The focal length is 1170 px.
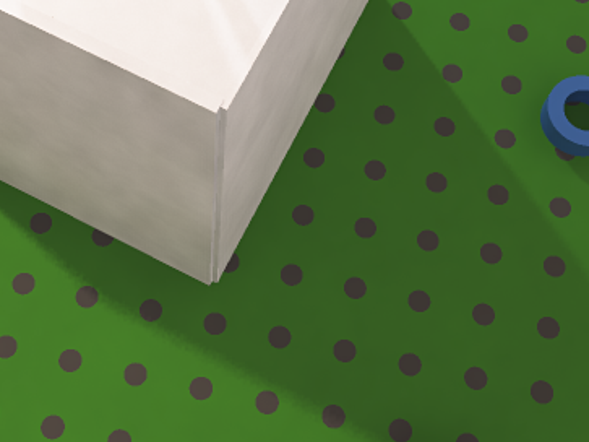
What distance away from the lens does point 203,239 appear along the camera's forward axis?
2.302ft

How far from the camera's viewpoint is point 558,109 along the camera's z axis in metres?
0.83

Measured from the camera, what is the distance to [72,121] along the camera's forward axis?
623 millimetres

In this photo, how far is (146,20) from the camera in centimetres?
53.7

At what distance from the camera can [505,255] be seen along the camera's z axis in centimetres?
81.0

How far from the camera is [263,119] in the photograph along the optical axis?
64.5 cm

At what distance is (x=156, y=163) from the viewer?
620 millimetres

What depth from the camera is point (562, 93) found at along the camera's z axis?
834 millimetres

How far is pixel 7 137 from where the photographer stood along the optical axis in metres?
0.70
